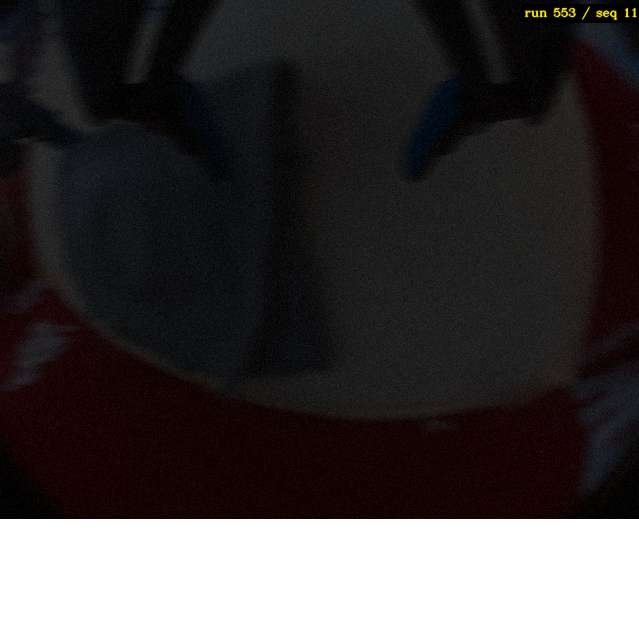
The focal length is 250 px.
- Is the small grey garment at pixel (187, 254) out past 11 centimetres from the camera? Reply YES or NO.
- YES
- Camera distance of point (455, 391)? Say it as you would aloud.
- Seventeen centimetres
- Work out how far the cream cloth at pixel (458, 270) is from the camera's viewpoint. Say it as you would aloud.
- Fifteen centimetres
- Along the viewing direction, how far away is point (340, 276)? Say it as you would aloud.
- Seventeen centimetres
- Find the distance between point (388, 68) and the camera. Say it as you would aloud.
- Thirteen centimetres
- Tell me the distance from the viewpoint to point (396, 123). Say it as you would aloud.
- Thirteen centimetres
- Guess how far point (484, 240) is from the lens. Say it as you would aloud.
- Fourteen centimetres
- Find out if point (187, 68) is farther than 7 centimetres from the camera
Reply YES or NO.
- YES
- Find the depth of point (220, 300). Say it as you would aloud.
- Eighteen centimetres
